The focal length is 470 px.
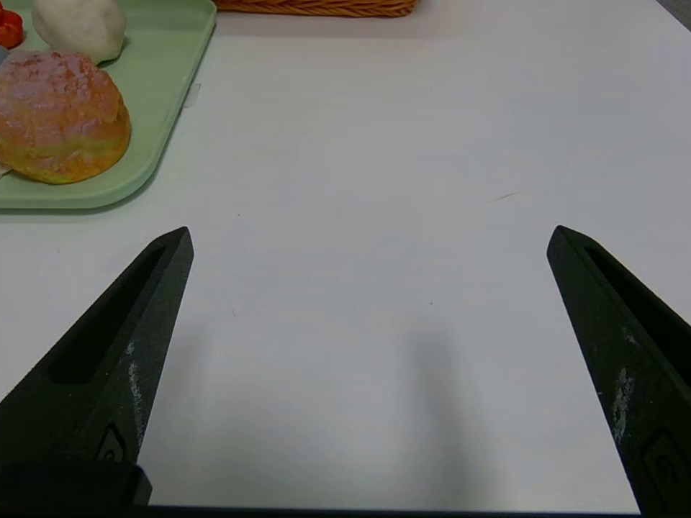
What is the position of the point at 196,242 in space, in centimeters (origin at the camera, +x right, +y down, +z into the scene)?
(-7.4, -0.8, 22.9)

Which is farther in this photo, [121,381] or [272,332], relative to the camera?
[272,332]

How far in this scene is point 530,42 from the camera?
39.2 cm

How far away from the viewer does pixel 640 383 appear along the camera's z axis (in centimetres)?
8.6

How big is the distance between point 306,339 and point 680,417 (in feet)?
0.448

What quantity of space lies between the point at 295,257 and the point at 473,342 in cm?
8.9

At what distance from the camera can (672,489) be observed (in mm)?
77

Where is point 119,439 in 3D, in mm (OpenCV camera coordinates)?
(-40, 32, 81)

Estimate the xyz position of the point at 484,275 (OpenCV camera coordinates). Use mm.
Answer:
(64, 8, 219)

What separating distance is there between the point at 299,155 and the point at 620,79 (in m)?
0.252

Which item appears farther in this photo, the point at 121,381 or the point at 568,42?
the point at 568,42

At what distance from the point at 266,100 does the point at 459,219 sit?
16.3 cm

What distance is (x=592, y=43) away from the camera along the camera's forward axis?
394mm

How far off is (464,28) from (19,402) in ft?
1.408

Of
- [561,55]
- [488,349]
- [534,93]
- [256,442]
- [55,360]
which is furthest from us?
[561,55]

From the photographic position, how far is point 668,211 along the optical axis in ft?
0.831

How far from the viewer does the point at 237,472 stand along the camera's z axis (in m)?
0.157

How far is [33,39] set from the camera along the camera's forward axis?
37.2 cm

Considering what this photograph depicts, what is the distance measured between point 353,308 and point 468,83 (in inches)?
8.67

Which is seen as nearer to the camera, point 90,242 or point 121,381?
point 121,381

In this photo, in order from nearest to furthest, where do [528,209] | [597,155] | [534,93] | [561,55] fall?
1. [528,209]
2. [597,155]
3. [534,93]
4. [561,55]

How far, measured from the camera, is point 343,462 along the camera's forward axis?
16.1 cm

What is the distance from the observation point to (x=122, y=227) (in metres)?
0.234
